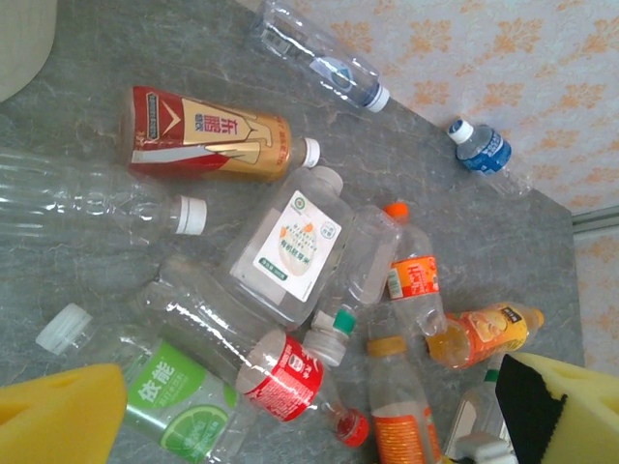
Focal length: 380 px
Prompt: Moving forward 0.1 m along where it's aimed, does the hand stay short of the white label near <293, 255>?
Response: Yep

Prompt: Should the end effector go left or right so it's aligned with the white label near <293, 255>?
Response: Left

Prompt: left or right of the gripper, the white cap near <65, 328>?
Response: Left

Prompt: Distance the end effector must still advance to draw level with the white cap near <65, 328>?
Response: Around 0.124 m

